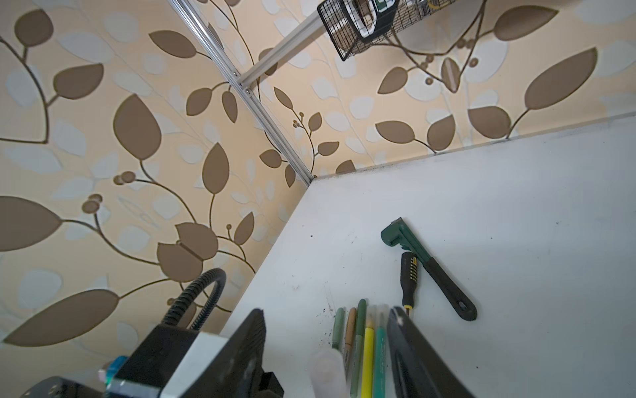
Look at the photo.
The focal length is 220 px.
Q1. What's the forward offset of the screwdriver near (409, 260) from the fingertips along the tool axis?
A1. 24.6 cm

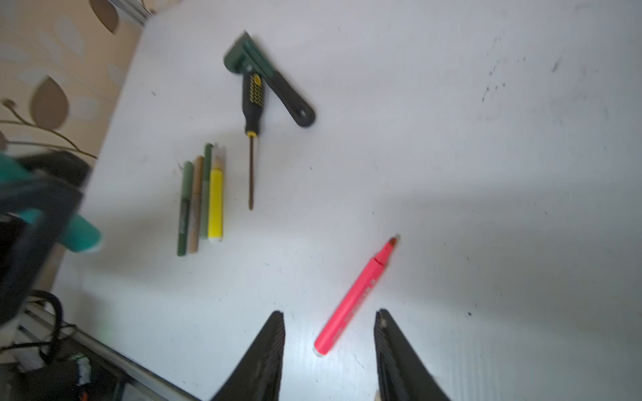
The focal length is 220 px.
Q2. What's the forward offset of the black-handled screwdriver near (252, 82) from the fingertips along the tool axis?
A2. 28.8 cm

